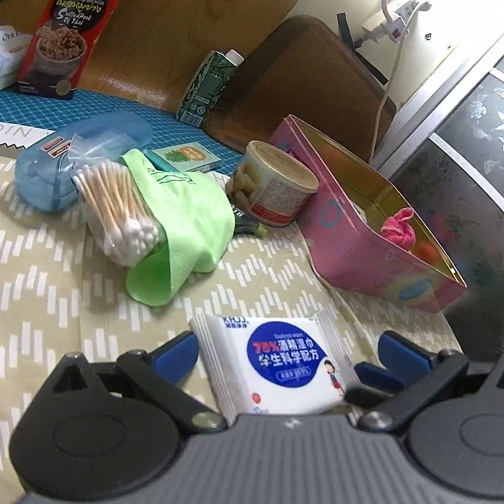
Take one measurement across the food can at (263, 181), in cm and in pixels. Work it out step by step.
True size ≈ 7.3 cm
Edges: (238, 166), (302, 204)
Size in pixels = √((302 − 238)² + (204 − 166)²) = 74 px
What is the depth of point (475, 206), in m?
0.543
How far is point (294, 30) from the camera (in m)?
0.361
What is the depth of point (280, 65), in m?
0.405
